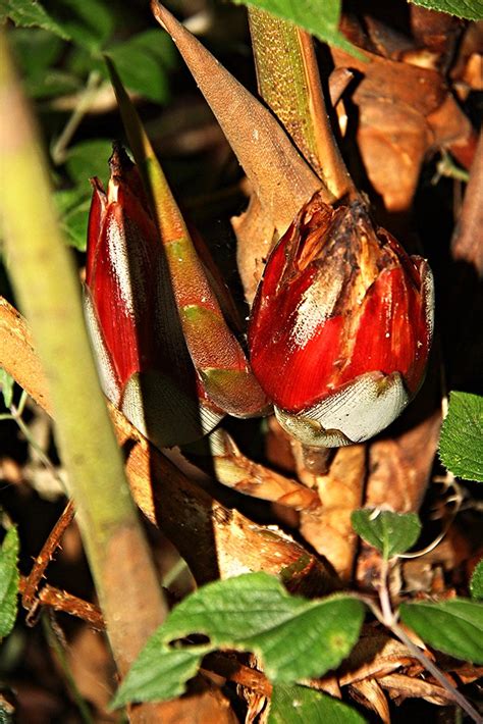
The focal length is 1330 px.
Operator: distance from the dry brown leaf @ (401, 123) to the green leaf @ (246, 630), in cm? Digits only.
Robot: 24.8
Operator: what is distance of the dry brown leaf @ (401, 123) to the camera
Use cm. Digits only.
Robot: 53.2
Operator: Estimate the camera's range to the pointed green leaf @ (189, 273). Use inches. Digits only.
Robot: 16.9
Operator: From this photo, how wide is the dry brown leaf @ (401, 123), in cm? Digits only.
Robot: 4.2
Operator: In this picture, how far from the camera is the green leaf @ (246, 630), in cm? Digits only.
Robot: 36.0
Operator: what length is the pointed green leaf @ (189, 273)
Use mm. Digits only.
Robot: 124
